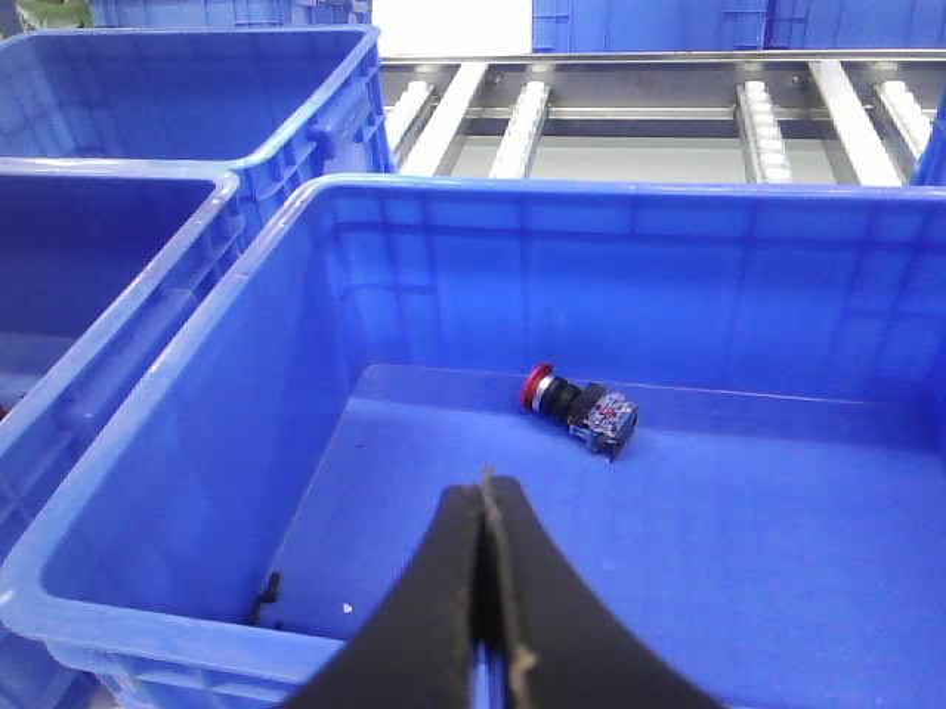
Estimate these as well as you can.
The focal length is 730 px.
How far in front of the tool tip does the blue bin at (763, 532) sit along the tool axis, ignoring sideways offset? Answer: Something like 26.9 centimetres.
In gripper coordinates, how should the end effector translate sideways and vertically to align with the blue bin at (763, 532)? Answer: You'd move 16.9 centimetres right and 18.9 centimetres down.
